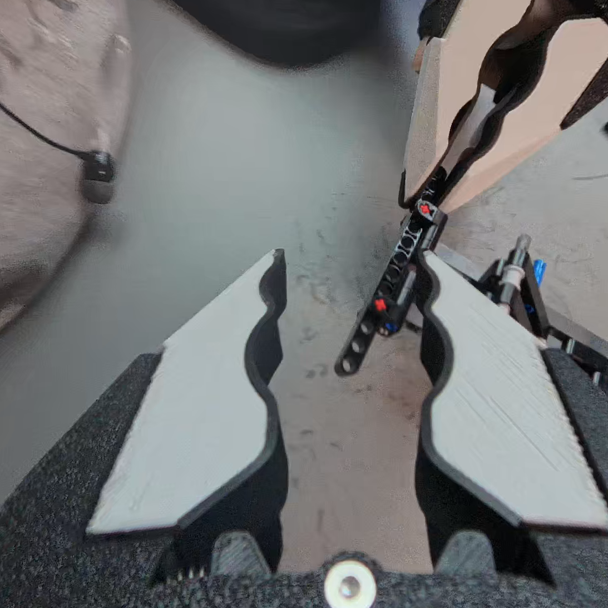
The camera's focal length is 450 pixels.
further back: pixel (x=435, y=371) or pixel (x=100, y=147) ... Pixel (x=100, y=147)
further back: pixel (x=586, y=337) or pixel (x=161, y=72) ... Pixel (x=161, y=72)
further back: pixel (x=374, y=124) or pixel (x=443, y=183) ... Pixel (x=374, y=124)
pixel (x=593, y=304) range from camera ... 0.234 meters
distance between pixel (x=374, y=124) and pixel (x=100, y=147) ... 0.149 meters
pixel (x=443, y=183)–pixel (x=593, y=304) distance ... 0.124 meters
